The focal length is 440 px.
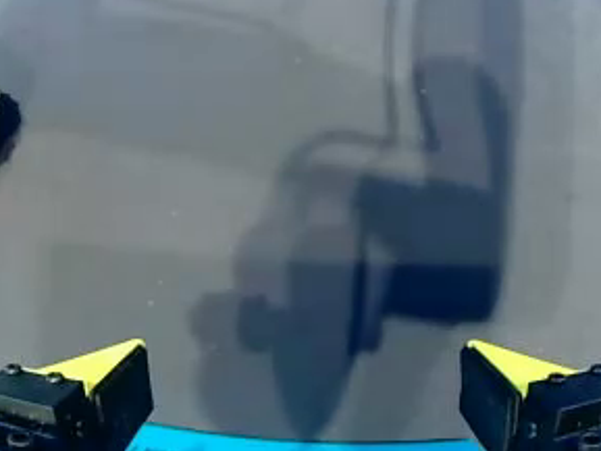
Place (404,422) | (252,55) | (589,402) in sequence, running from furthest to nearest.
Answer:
1. (252,55)
2. (404,422)
3. (589,402)

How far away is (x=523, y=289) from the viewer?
1.063ft

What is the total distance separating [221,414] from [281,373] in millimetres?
60

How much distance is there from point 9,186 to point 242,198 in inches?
8.76

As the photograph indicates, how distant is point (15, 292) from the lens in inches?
13.01

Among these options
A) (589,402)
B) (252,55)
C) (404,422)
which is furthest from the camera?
(252,55)

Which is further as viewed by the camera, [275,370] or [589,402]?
[275,370]

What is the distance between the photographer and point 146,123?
341mm

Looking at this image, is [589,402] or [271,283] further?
[271,283]

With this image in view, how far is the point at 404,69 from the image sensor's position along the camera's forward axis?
34.2 cm

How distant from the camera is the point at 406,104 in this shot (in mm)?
339

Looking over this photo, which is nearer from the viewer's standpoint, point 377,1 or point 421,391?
point 421,391

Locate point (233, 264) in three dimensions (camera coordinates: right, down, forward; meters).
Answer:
(-0.050, 0.030, 0.330)

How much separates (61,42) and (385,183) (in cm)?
32.8

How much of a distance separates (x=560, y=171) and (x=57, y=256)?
1.433 ft

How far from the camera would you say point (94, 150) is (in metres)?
0.340

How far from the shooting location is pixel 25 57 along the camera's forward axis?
1.149 ft

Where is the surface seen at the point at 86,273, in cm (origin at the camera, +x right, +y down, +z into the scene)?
(-17.6, 4.2, 33.1)

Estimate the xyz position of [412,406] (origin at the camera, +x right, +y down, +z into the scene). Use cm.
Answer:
(8.6, 14.3, 31.7)

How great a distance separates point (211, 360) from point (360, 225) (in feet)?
0.508

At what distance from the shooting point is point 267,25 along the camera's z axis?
347mm

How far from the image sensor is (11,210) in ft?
1.105

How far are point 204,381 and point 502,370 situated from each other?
27.6 centimetres
